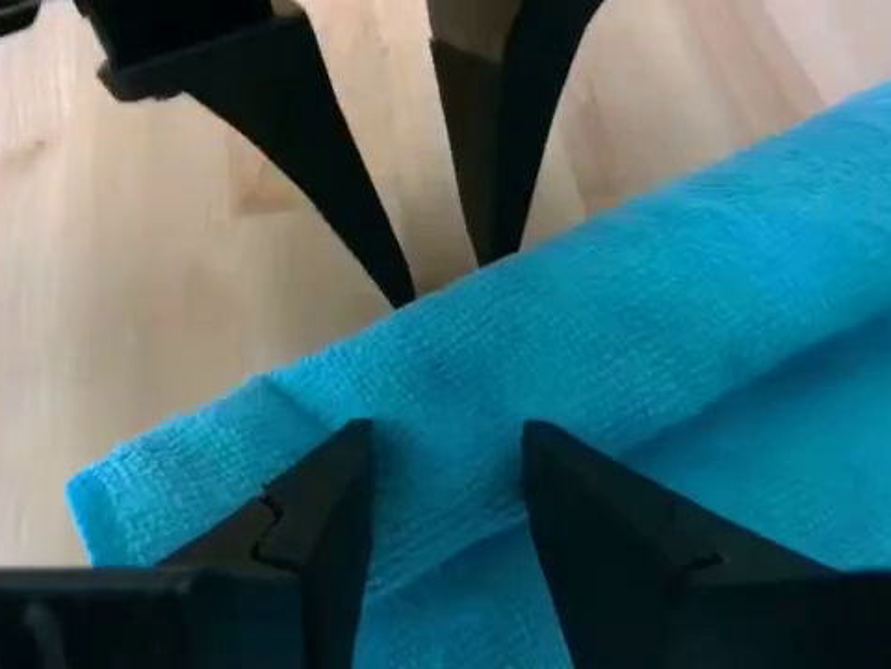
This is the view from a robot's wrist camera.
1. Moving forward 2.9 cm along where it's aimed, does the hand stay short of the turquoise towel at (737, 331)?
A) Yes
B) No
B
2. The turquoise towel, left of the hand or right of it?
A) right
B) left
A
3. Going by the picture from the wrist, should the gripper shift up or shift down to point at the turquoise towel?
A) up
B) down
A
